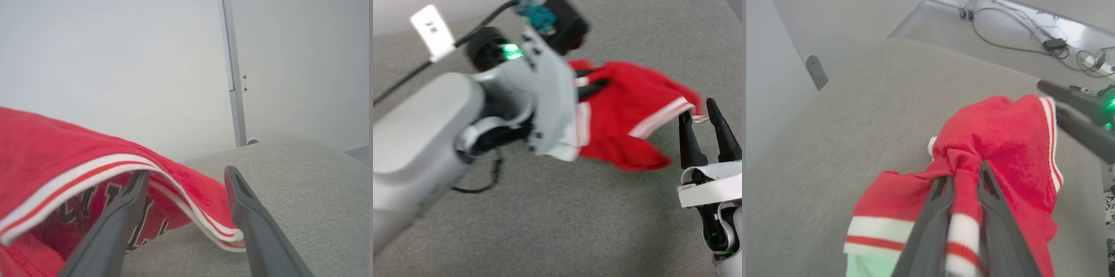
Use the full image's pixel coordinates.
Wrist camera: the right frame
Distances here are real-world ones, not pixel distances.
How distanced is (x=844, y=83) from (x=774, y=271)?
30.5 cm

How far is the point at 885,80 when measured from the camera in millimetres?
448

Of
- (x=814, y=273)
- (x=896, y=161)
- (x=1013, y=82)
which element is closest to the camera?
(x=814, y=273)

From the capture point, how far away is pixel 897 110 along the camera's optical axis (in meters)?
0.398

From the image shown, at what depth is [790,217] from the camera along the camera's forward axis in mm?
289

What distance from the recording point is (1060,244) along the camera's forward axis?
0.285 metres

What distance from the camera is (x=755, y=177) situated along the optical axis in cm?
32.2

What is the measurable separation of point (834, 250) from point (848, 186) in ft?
0.251

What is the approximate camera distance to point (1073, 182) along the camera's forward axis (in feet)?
1.132

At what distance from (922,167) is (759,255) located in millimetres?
204

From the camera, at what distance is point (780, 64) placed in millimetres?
456

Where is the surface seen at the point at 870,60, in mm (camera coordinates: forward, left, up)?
(487, 126, 167)

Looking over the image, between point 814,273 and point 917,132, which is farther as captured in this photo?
point 917,132

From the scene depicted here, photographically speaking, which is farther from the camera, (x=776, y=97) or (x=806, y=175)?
(x=776, y=97)

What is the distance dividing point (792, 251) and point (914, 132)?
0.209 meters

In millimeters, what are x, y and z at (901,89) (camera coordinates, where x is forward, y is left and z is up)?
(432, 55, 93)

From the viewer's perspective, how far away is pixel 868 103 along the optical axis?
16.00 inches
